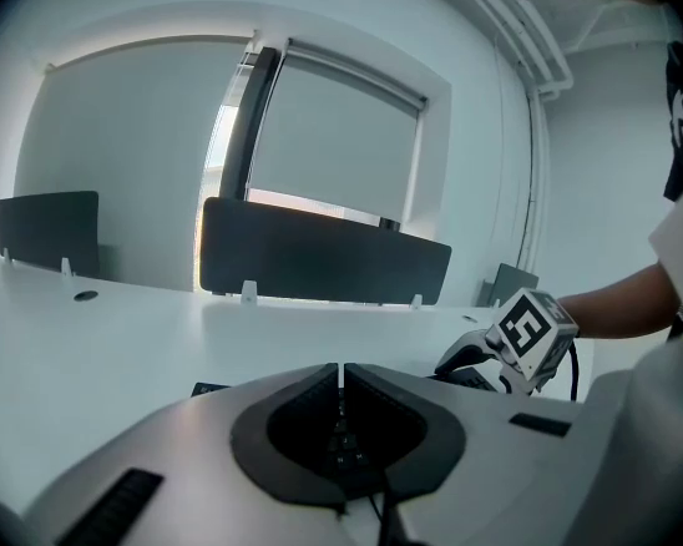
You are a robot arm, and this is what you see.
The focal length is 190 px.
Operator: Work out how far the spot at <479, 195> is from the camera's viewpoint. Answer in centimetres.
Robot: 76.6 cm
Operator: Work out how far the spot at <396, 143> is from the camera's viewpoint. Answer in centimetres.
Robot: 76.3 cm
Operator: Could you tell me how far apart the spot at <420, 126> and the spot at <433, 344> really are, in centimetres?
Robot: 99.7 cm
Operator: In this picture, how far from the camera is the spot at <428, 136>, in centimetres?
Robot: 73.1 cm
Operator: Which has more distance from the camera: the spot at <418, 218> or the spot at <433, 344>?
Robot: the spot at <418, 218>
